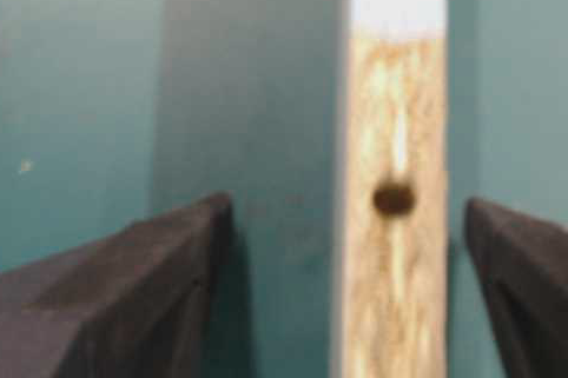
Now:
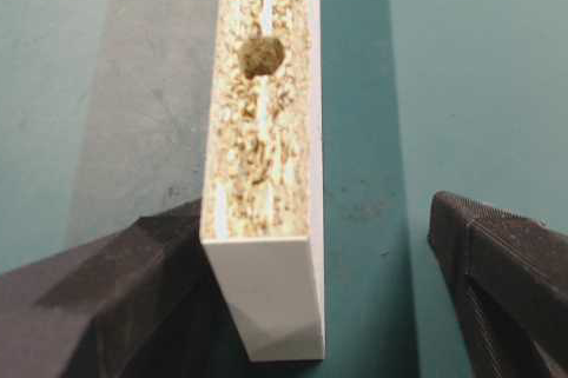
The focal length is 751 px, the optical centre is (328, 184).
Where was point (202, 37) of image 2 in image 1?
[281, 24]
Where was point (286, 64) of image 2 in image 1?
[422, 208]
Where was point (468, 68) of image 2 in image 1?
[553, 93]
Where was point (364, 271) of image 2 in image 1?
hidden
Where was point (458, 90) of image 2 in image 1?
[541, 117]
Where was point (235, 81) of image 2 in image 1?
[369, 228]
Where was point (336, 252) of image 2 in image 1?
hidden
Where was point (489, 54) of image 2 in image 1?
out of view
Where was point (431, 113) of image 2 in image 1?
[512, 142]
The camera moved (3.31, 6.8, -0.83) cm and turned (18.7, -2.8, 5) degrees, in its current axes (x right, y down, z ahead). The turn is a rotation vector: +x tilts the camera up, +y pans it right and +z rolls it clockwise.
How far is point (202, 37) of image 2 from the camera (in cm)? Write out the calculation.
Same point in image 1: (281, 24)
Lens distortion: small
Without the rotation = (281, 24) rotated by (-18.7, 2.8, -5) degrees = (316, 275)
Disparity in y = 275 - 37 = 238 px
Pixels from centre = 275 - 184 = 91 px
Depth = (focal length × move down - pixels from centre × move ahead) / disparity = (751 × 6.8 - 91 × (-0.83)) / 238 = (5106.8 - (-75.53)) / 238 = 5182.33 / 238 = 21.8 cm
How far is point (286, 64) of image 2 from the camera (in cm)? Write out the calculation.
Same point in image 1: (422, 208)
Lens distortion: small
Without the rotation = (422, 208) rotated by (-18.7, 2.8, -5) degrees = (480, 455)
Disparity in y = 455 - 64 = 391 px
Pixels from centre = 455 - 184 = 271 px
Depth = (focal length × move down - pixels from centre × move ahead) / disparity = (751 × 6.8 - 271 × (-0.83)) / 391 = (5106.8 - (-224.93)) / 391 = 5331.73 / 391 = 13.6 cm
